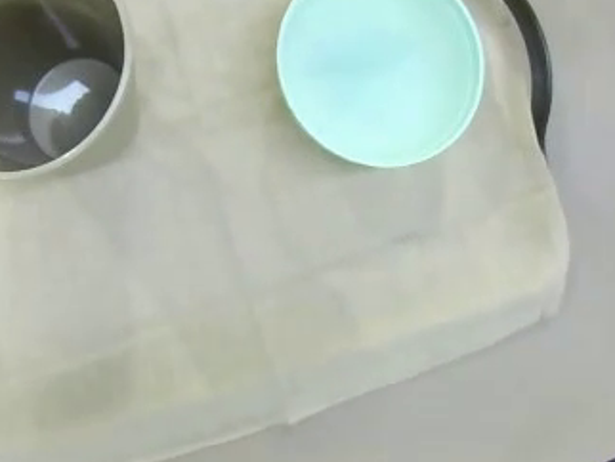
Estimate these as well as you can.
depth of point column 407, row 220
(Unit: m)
0.414 m
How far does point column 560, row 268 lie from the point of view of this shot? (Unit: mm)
412 mm
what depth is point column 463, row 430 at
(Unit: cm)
43.9 cm
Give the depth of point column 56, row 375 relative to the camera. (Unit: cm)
38.4 cm
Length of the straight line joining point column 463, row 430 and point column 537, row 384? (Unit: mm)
61 mm
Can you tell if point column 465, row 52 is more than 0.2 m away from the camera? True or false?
true
